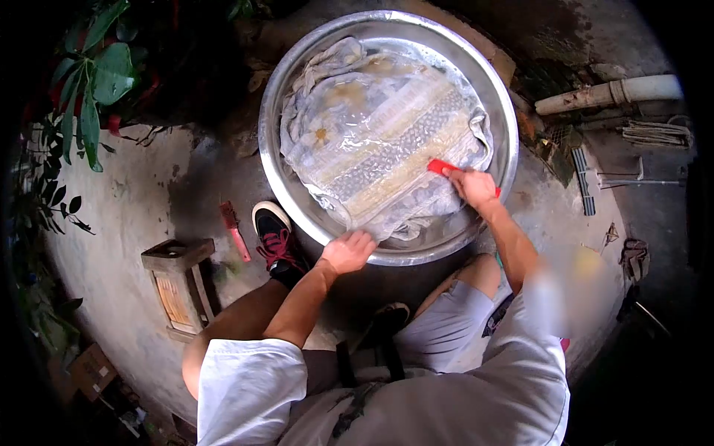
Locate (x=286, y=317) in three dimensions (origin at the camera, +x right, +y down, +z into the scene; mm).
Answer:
(-107, 156, 310)

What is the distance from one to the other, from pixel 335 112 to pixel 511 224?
477 millimetres

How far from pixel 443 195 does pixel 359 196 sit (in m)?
0.227

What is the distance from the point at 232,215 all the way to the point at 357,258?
0.458 m

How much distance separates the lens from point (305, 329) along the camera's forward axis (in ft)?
1.043

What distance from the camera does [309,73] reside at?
0.478 metres

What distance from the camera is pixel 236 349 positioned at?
248 millimetres

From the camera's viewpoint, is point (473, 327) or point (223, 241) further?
point (223, 241)

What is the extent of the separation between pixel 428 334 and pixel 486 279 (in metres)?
0.214

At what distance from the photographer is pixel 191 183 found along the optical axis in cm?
64.2

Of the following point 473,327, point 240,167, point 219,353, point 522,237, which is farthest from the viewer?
point 240,167

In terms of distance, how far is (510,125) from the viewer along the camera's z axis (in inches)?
19.05

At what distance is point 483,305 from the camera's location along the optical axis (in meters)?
0.500

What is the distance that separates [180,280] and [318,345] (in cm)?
56.1

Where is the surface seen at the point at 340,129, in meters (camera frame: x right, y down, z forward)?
(-0.039, -0.216, 0.546)

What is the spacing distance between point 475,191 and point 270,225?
0.526m

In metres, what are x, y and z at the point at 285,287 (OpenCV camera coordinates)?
(-0.177, 0.180, 0.528)

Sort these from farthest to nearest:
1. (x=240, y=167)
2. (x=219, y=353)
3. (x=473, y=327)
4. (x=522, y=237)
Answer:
(x=240, y=167)
(x=473, y=327)
(x=522, y=237)
(x=219, y=353)

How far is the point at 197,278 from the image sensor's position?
59.5 centimetres

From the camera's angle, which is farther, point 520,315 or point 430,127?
point 430,127

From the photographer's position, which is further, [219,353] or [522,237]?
[522,237]

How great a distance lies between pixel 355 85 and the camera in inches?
21.44

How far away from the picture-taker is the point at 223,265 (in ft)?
2.295
